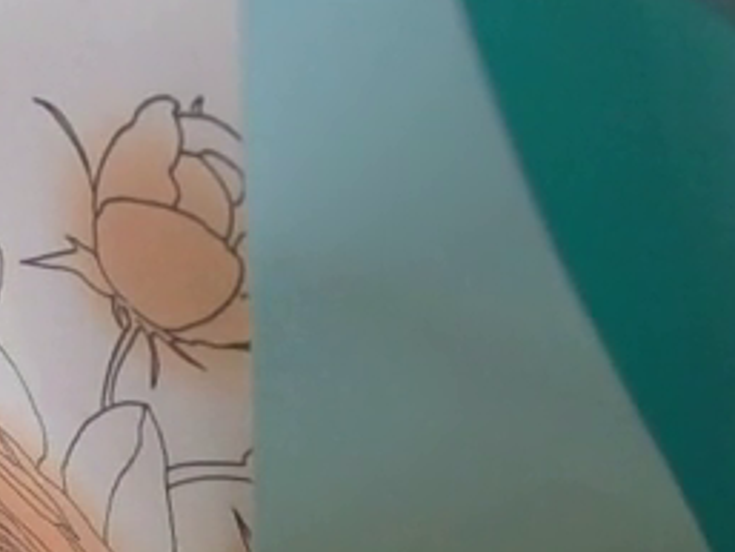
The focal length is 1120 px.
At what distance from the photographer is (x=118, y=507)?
9.0 cm

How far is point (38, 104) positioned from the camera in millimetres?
72

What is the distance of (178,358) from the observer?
0.248 feet

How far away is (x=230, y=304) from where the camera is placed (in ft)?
0.230

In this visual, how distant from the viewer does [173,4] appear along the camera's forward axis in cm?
6.1

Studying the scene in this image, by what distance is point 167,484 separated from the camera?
0.276 feet

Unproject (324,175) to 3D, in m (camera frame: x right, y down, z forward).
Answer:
(-0.002, -0.005, 0.061)

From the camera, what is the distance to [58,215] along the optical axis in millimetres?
76

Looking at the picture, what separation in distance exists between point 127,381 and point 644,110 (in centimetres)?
4.5

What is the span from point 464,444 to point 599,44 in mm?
26

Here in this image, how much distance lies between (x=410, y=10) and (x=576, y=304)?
0.017 meters

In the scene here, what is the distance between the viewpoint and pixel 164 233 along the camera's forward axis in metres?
0.070

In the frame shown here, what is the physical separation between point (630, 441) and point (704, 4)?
0.95 inches

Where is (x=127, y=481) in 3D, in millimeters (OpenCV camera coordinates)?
(-19, 16, 87)

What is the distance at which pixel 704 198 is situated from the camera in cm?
5.1

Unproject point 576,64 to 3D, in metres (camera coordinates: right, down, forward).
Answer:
(0.009, -0.009, 0.051)
